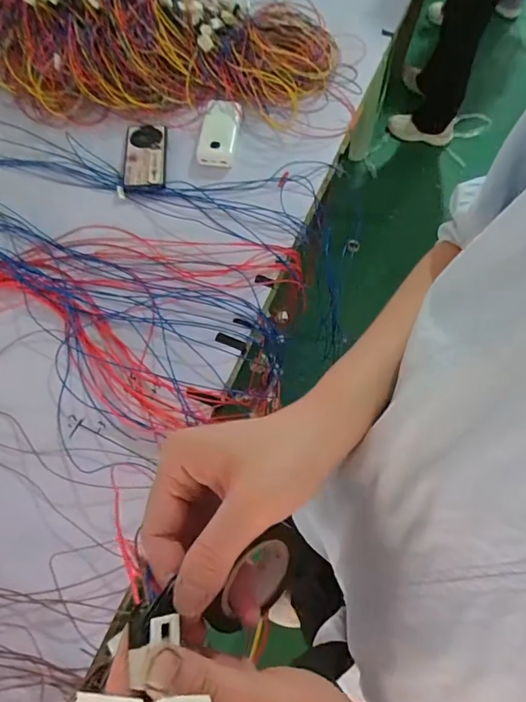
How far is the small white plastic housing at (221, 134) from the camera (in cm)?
85.6
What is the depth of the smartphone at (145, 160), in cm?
84.0
